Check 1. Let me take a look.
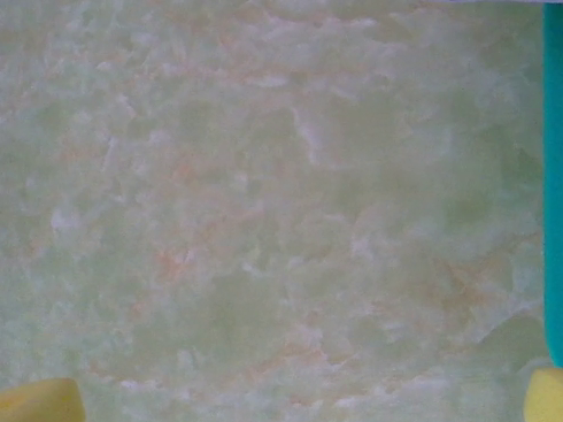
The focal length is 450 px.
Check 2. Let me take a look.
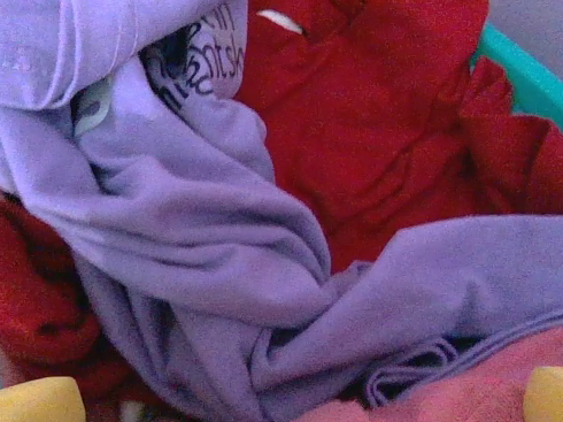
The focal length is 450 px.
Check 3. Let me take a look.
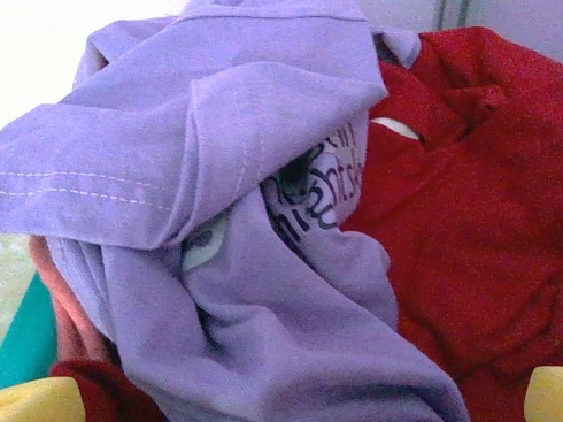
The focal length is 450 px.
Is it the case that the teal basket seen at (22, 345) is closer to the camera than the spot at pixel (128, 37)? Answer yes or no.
Yes
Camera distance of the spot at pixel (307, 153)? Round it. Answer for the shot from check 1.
30 cm
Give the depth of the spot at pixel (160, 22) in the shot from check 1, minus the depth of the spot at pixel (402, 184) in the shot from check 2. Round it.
11 cm
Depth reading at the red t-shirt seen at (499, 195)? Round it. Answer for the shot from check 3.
23 cm
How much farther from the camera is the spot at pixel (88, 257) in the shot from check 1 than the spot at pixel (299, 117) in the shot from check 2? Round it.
10 cm
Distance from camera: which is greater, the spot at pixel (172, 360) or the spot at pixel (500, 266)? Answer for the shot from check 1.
The spot at pixel (172, 360)
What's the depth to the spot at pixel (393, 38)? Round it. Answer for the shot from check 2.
26 cm
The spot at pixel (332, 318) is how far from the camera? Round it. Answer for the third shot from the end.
29 cm
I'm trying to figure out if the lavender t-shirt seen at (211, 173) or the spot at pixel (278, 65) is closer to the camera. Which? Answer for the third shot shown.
The lavender t-shirt seen at (211, 173)
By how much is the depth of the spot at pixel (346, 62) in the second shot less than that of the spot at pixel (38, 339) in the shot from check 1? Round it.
11 cm
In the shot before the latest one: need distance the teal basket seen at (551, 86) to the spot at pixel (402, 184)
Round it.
8 cm
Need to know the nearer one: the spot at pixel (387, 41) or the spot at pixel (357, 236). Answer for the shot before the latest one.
The spot at pixel (357, 236)
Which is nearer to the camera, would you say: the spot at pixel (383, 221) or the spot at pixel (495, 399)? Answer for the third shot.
The spot at pixel (495, 399)
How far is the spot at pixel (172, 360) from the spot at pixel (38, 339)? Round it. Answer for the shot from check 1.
14 cm
